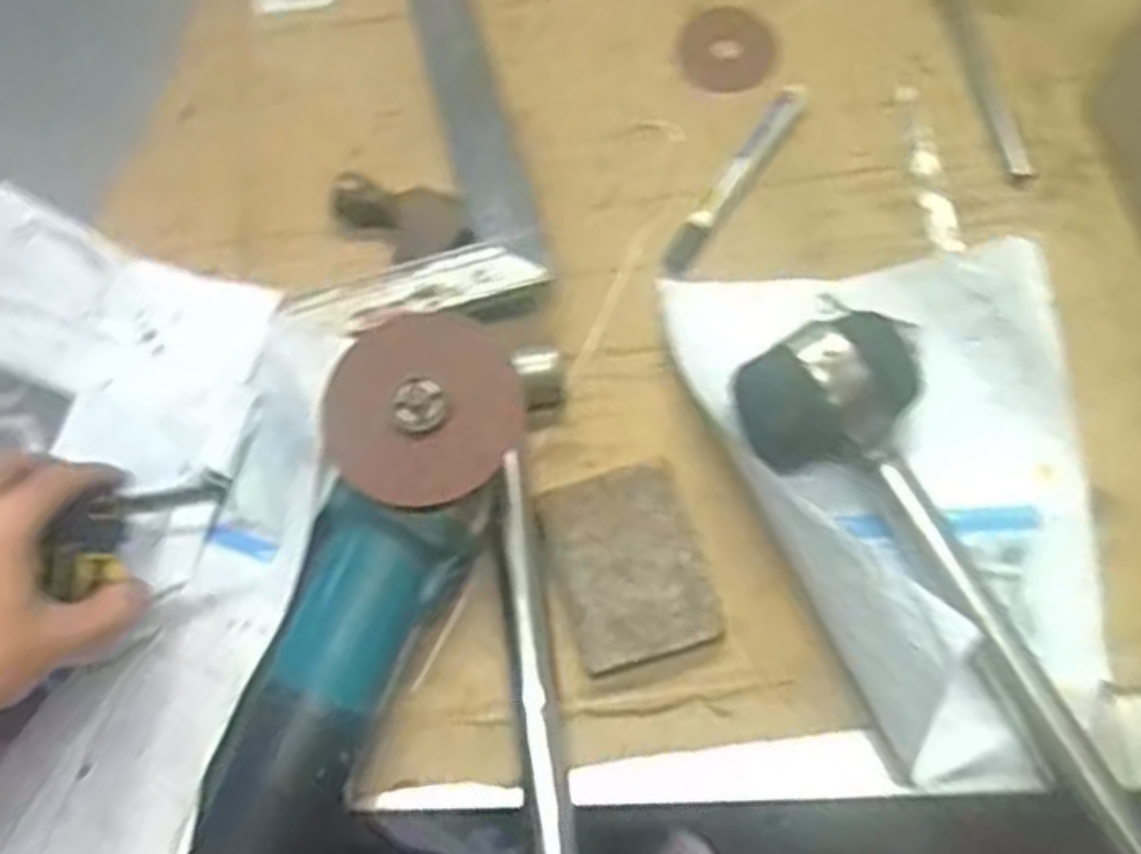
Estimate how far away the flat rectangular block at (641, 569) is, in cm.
56.1
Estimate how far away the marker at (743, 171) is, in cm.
64.6
